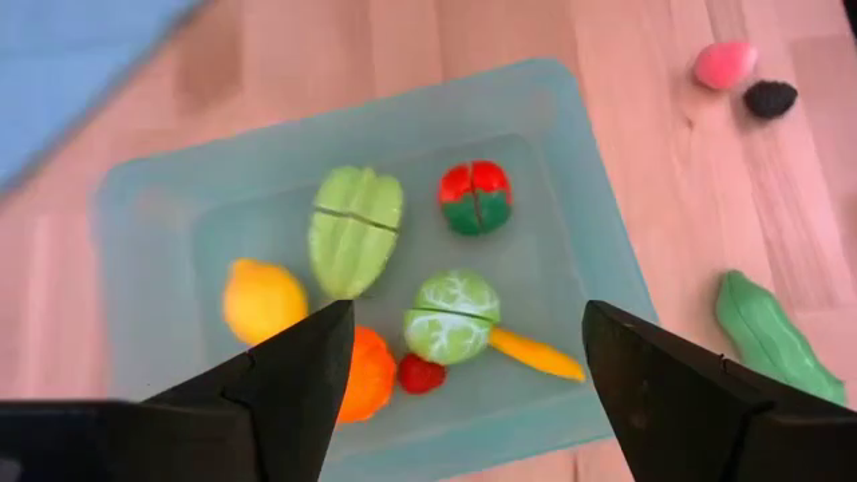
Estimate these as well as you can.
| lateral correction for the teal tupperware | left |
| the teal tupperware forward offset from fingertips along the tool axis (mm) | 176 |
